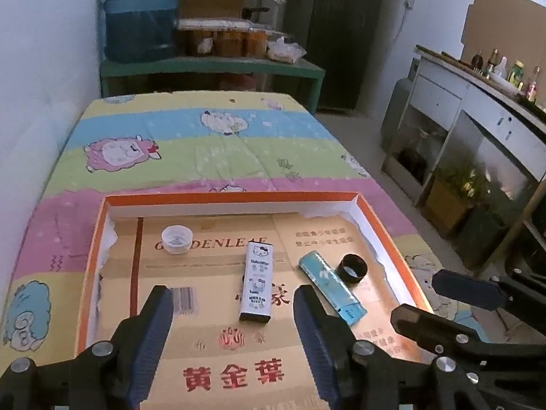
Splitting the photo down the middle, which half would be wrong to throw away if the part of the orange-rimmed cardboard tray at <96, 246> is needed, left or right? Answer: left
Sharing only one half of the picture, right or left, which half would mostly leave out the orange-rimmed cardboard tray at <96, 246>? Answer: right
